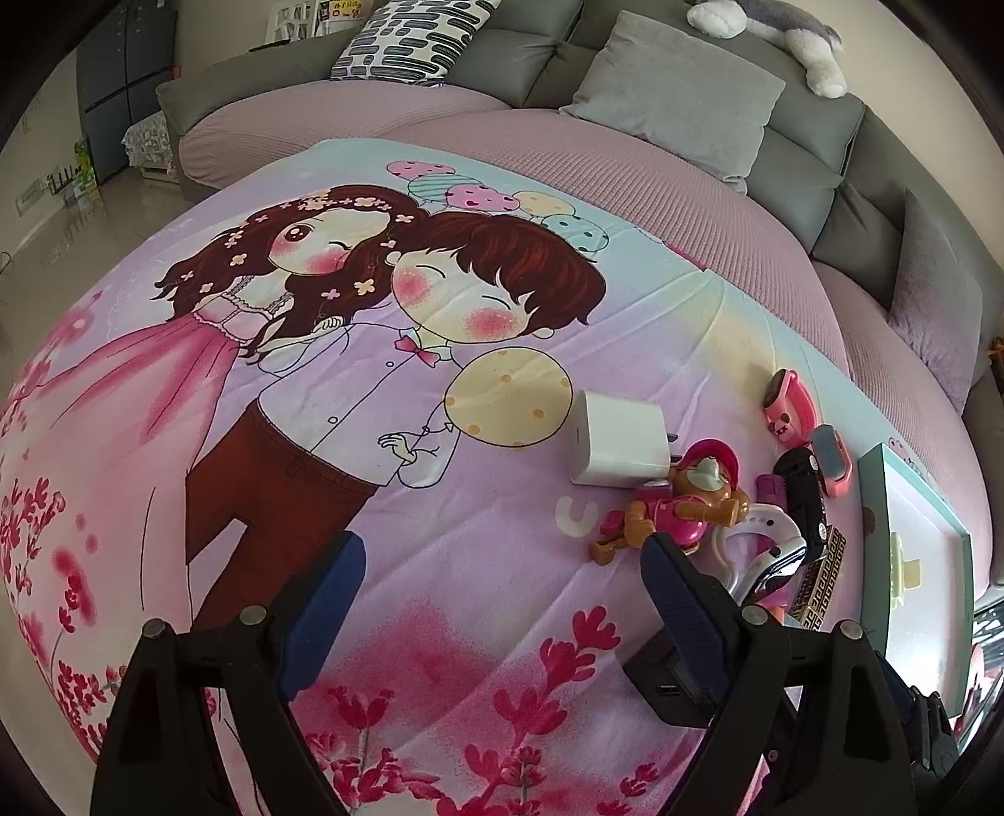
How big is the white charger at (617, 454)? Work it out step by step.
Actual size ≈ 4.2 cm
Edge pixels: (615, 487), (621, 397)
Apparent size = √((621 - 615)² + (487 - 397)²) = 90 px
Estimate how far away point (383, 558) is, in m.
0.143
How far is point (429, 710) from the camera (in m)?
0.115
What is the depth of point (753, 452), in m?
0.206
